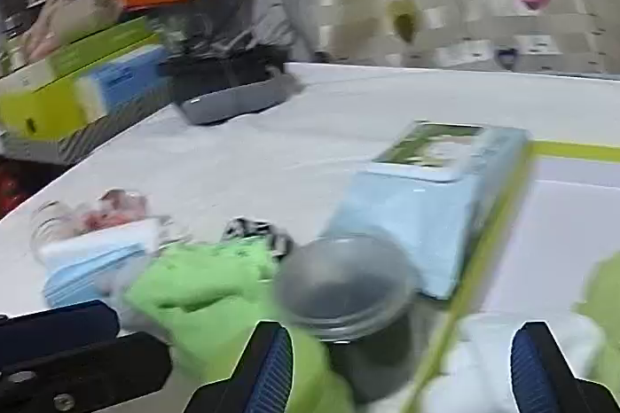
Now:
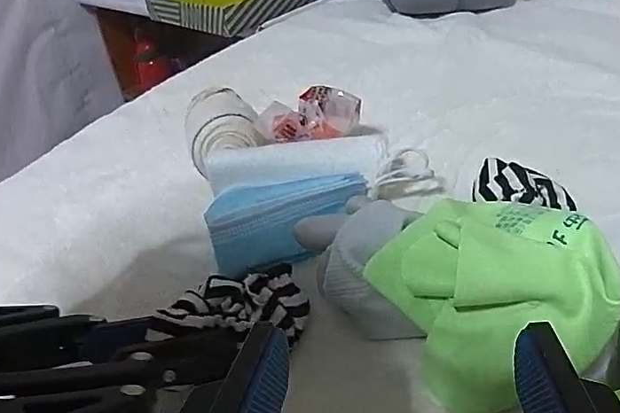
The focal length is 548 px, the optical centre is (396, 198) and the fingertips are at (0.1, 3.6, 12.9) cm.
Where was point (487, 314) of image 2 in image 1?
[203, 311]
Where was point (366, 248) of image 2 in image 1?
[129, 284]
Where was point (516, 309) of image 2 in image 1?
[220, 304]
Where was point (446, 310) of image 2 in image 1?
[178, 313]
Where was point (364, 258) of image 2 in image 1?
[128, 290]
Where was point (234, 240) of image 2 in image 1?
[61, 300]
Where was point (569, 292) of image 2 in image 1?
[246, 284]
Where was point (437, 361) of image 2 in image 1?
[184, 349]
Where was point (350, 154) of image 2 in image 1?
[135, 232]
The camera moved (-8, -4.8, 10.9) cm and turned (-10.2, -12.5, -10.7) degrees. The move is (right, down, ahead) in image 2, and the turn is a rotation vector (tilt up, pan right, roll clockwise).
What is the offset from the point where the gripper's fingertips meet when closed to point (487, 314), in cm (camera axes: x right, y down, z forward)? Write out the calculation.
In image 1: (203, 311)
Lens distortion: too large to triangulate
Depth ≈ 19.3 cm
Right of the camera = (x − centre x) × depth ÷ focal length = (487 − 396) × 19.3 ÷ 548 = 3.2 cm
Down from the camera = (y − centre y) × depth ÷ focal length = (314 − 198) × 19.3 ÷ 548 = 4.1 cm
Offset = (right, down, depth) − fingertips = (3.2, 4.1, 19.3) − (0.1, 3.6, 12.9) = (3.1, 0.5, 6.4) cm
Between the fingers? no
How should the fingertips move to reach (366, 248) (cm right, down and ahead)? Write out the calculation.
In image 1: (129, 284)
Lens distortion: too large to triangulate
Depth ≈ 21.5 cm
Right of the camera = (x − centre x) × depth ÷ focal length = (366 − 396) × 21.5 ÷ 548 = -1.2 cm
Down from the camera = (y − centre y) × depth ÷ focal length = (248 − 198) × 21.5 ÷ 548 = 2.0 cm
Offset = (right, down, depth) − fingertips = (-1.2, 2.0, 21.5) − (0.1, 3.6, 12.9) = (-1.3, -1.6, 8.6) cm
Between the fingers? no
